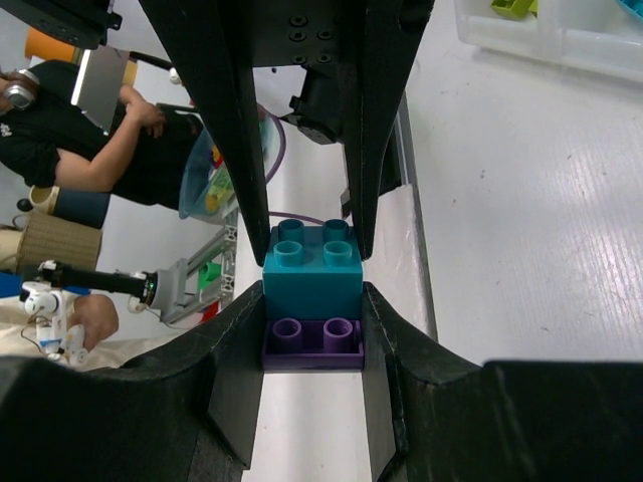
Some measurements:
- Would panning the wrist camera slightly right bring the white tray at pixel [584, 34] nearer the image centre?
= yes
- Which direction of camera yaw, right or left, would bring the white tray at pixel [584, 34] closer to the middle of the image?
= right
